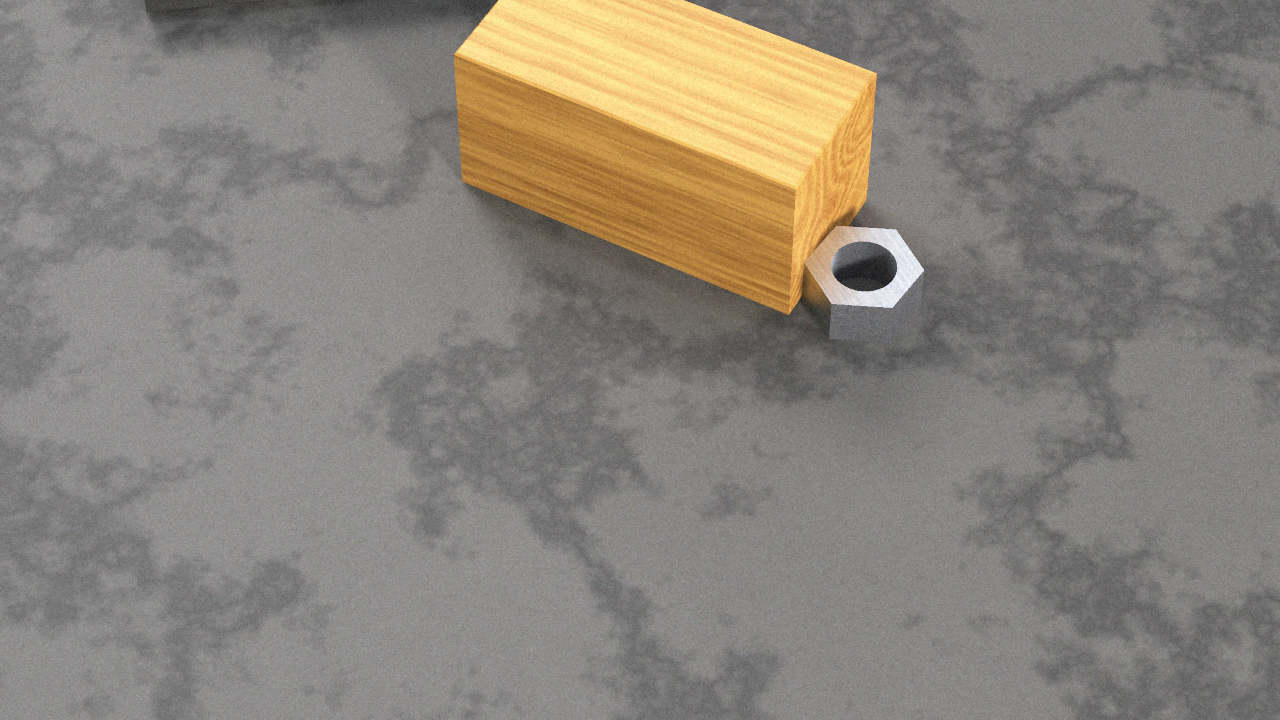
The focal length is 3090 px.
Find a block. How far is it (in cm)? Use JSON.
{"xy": [668, 134], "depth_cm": 74.4}
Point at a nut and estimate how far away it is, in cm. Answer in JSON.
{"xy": [863, 261], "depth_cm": 77.2}
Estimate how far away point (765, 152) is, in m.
0.740
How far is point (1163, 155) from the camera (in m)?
0.804
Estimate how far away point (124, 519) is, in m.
0.730
